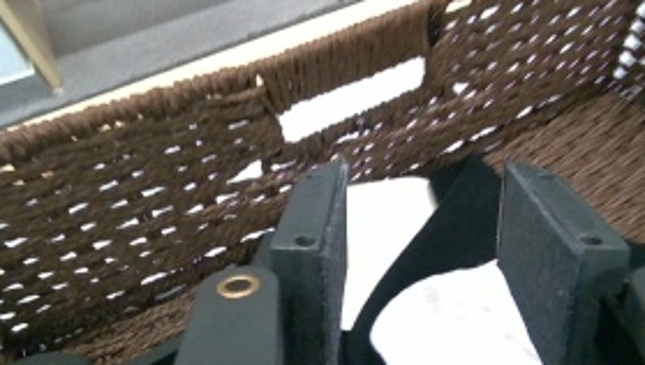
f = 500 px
Query: Depth of the spot at (431,24) from the viewer?
A. 227 millimeters
B. 384 millimeters
Result: A
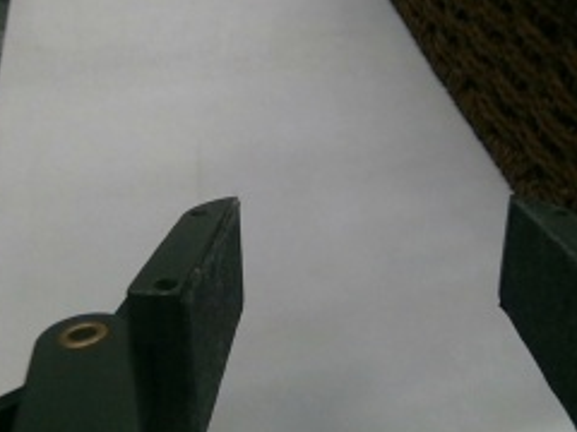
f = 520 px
Query: Depth of the spot at (304,250) from the viewer?
A. 173 millimeters
B. 107 millimeters
Result: A
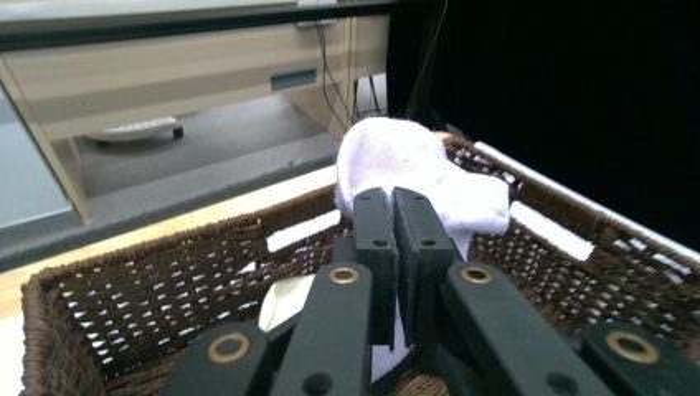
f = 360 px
Query: Depth of the spot at (273,71) from the viewer?
A. 1042 millimeters
B. 1490 millimeters
Result: B
